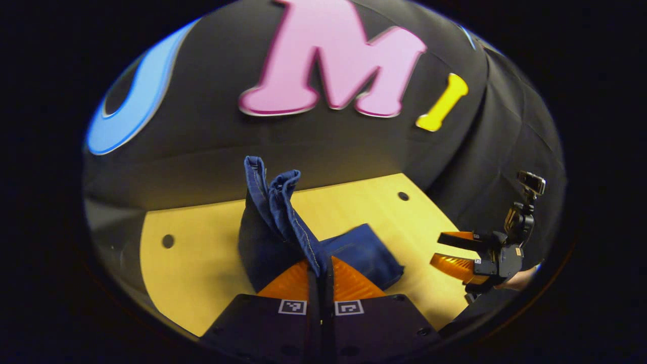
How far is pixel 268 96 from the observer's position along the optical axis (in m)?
0.20

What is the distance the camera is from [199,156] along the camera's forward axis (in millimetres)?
232

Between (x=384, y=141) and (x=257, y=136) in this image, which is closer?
(x=257, y=136)

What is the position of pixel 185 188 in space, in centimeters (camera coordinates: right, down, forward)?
(-33.0, 0.4, 28.1)

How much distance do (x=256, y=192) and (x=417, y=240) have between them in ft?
1.68

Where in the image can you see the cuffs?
[272,189]

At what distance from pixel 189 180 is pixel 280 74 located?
0.30 m

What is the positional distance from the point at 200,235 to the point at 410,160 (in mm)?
765

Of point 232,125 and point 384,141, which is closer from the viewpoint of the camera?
point 232,125

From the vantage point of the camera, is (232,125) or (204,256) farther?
(204,256)

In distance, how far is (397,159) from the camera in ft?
1.70

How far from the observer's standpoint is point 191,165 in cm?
24.0

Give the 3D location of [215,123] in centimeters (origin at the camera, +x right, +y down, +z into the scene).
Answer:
(-17.1, -11.4, 19.7)

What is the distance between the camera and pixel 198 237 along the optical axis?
330 mm

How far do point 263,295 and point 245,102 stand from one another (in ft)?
0.85

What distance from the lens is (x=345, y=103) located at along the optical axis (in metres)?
0.26

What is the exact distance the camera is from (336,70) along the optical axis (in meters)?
0.19

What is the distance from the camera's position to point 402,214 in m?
0.51
